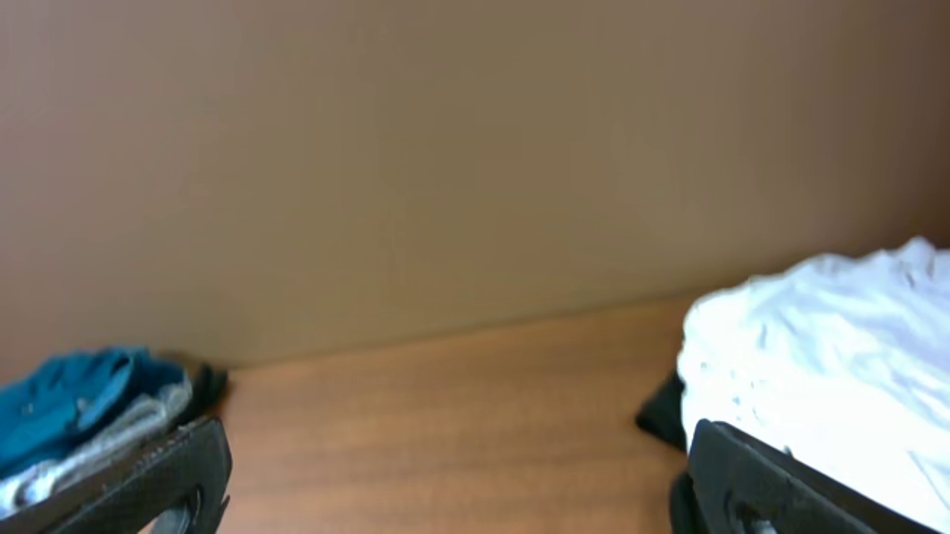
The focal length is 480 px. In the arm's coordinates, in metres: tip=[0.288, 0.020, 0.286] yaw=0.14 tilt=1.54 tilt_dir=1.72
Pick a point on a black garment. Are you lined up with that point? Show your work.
Black garment: at (658, 420)
Spot straight below the gripper: below the picture
Error right in the picture ≈ 0.105 m
Error up in the picture ≈ 0.260 m
Picture right, in the arm's axes = (cos(yaw), sin(yaw)) = (cos(0.14), sin(0.14)) = (0.990, 0.140)
Picture up, in the arm's axes = (-sin(yaw), cos(yaw)) = (-0.140, 0.990)
Move = error right × picture right + error up × picture up = 0.105 × (0.990, 0.140) + 0.260 × (-0.140, 0.990) = (0.068, 0.272) m
New position = tip + move = (0.288, 0.020) + (0.068, 0.272) = (0.356, 0.292) m
Distance to move = √(0.068² + 0.272²) = 0.280 m
Lined up (within 0.02 m)? 0.280 ≥ 0.02, so no
